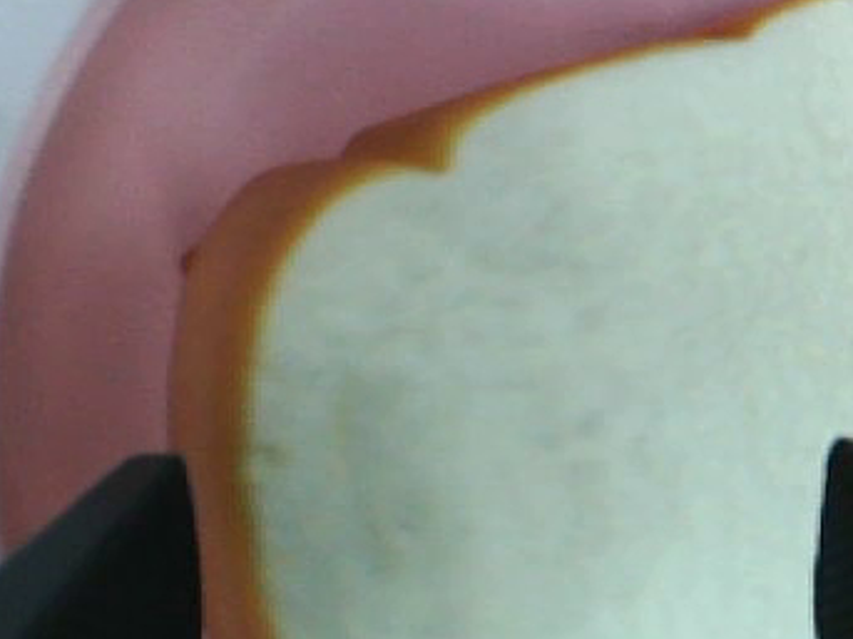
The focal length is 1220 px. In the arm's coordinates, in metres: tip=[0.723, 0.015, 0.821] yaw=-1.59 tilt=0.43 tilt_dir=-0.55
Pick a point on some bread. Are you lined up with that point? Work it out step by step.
Bread: at (523, 364)
Going straight down, the gripper lands at: (420, 450)
Gap right in the image ≈ 0.014 m
Gap up in the image ≈ 0.010 m
Image right, in the arm's axes = (cos(yaw), sin(yaw)) = (cos(-1.59), sin(-1.59)) = (-0.019, -1.000)
Image up, in the arm's axes = (-sin(yaw), cos(yaw)) = (1.000, -0.019)
Move = gap right × image right + gap up × image up = 0.014 × (-0.019, -1.000) + 0.010 × (1.000, -0.019) = (0.010, -0.014) m
Goal = tip + move = (0.723, 0.015) + (0.010, -0.014) = (0.733, 0.001) m
Distance to move = √(0.010² + (-0.014)²) = 0.017 m
Lined up (within 0.02 m)? 0.017 < 0.02, so yes
